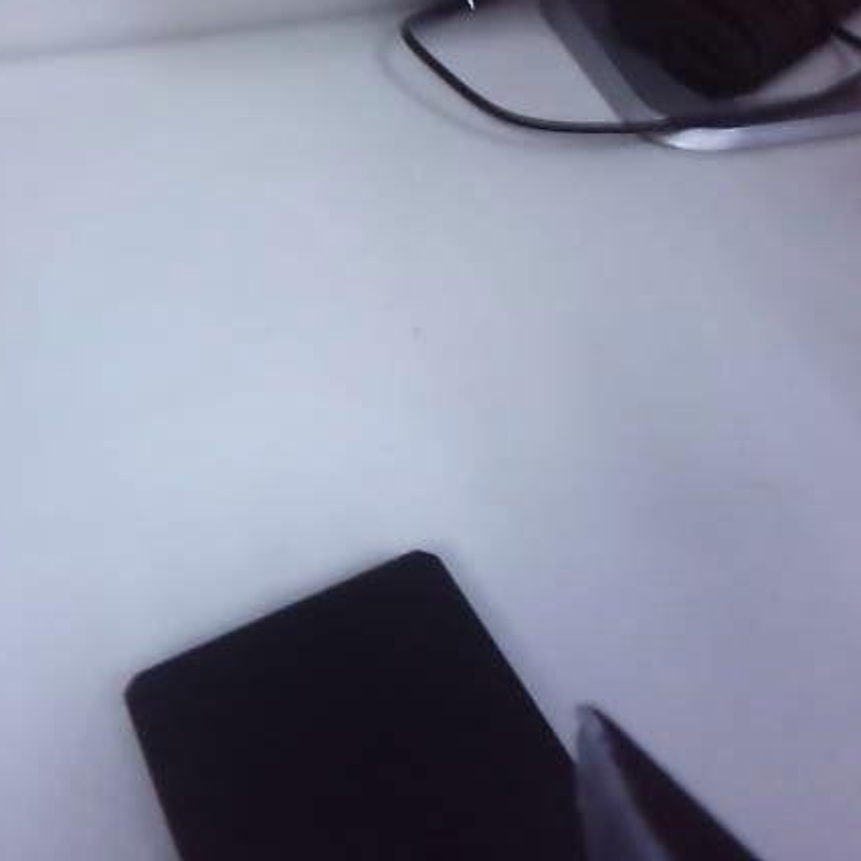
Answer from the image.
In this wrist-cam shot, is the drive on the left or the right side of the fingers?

right

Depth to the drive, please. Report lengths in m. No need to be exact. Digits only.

0.20

